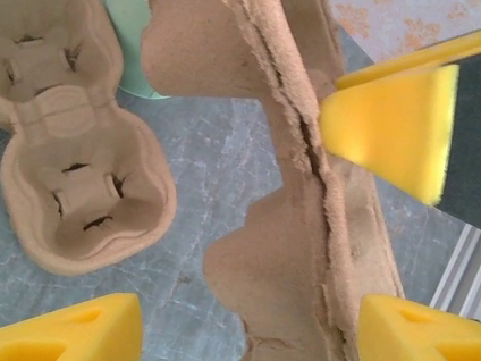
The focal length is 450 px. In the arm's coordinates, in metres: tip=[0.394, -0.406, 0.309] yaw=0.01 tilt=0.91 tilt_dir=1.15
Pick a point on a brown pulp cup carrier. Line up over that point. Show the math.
Brown pulp cup carrier: at (87, 186)
Where the gripper would land: (73, 313)
Error right in the image ≈ -0.004 m
Error up in the image ≈ 0.090 m
Image right, in the arm's axes = (cos(yaw), sin(yaw)) = (cos(0.01), sin(0.01)) = (1.000, 0.010)
Image up, in the arm's axes = (-sin(yaw), cos(yaw)) = (-0.010, 1.000)
Move = error right × image right + error up × image up = -0.004 × (1.000, 0.010) + 0.090 × (-0.010, 1.000) = (-0.005, 0.090) m
New position = tip + move = (0.394, -0.406) + (-0.005, 0.090) = (0.389, -0.316) m
Distance to move = √((-0.005)² + 0.090²) = 0.090 m
Lined up before the move (within 0.02 m)? 0.090 ≥ 0.02, so no
